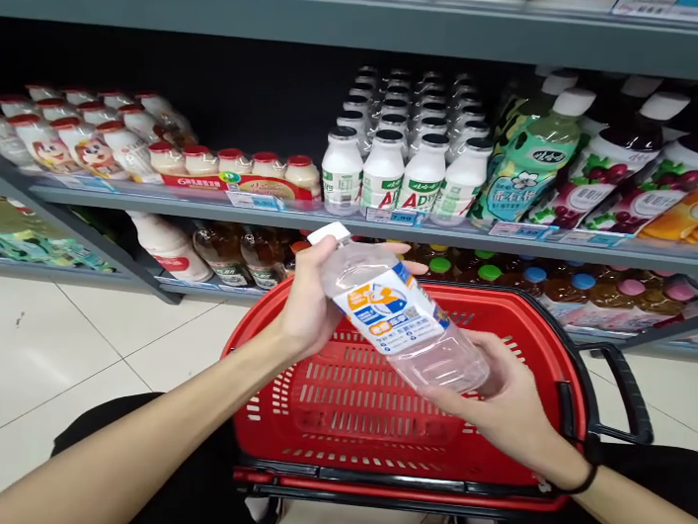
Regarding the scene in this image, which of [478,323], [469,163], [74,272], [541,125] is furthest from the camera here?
[74,272]

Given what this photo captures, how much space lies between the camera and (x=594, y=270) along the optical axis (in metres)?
0.682

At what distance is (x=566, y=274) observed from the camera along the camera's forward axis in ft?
2.068

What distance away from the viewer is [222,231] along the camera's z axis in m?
0.621

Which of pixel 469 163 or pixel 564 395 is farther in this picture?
pixel 564 395

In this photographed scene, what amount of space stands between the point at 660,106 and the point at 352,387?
75.8 cm

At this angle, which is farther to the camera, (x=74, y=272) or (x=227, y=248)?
(x=74, y=272)

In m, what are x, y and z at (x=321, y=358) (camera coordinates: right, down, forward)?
(-0.064, 0.303, 0.727)

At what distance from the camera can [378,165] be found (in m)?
0.373

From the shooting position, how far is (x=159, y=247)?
2.148 feet

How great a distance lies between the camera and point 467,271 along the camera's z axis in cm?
66.5

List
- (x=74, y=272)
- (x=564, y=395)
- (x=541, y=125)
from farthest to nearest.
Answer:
(x=74, y=272) > (x=564, y=395) > (x=541, y=125)

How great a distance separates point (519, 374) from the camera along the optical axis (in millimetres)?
238

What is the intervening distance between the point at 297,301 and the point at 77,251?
756 mm

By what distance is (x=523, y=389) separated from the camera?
22.9 cm

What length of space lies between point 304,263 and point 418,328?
10.1cm

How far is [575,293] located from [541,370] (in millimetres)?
257

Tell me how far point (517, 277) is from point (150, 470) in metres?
0.655

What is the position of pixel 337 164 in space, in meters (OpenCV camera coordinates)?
(-0.013, -0.148, 0.378)

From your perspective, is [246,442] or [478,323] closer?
[246,442]

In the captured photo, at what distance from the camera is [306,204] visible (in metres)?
0.452

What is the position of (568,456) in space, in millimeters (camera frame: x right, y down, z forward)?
(160, 188, 208)

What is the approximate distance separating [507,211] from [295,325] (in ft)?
1.083
